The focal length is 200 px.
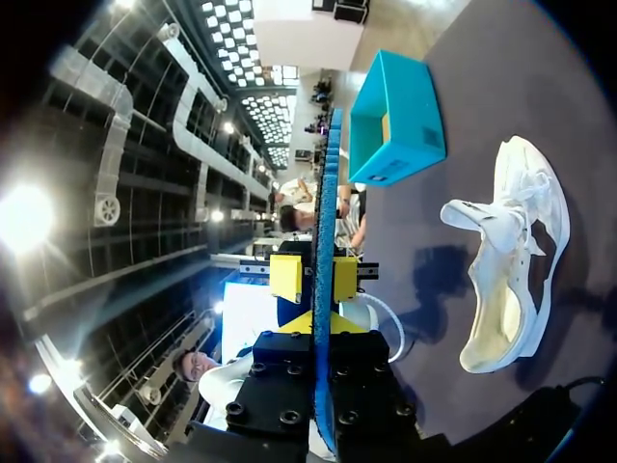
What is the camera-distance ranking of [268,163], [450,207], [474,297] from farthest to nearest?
[268,163] → [474,297] → [450,207]

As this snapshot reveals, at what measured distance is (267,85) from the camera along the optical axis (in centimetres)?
533.8

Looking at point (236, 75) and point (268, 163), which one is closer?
point (236, 75)

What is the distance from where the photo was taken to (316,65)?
160.41 inches

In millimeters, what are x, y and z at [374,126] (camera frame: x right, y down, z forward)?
(207, -436, 700)

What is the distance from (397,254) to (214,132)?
7.082 m

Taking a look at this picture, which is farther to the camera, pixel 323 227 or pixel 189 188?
pixel 189 188

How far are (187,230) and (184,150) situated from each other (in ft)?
7.683

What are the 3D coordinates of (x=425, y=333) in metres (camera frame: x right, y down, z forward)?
(0.247, 0.229, 0.400)

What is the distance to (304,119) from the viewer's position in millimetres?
6294

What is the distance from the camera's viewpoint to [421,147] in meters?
0.347

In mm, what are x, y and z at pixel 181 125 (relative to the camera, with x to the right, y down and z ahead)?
(-3844, -3044, 3943)

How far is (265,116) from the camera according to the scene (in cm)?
636.4

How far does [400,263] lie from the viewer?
0.574m

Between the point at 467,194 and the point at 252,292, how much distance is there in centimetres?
192.1

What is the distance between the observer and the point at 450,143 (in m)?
0.335

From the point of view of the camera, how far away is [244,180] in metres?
7.409

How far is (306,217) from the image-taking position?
5.186 ft

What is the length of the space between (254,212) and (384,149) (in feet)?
25.686

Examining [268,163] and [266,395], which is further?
[268,163]

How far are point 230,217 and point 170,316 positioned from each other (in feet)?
14.074

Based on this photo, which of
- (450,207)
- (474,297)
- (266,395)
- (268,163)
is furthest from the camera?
(268,163)

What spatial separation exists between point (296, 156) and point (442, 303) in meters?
7.316
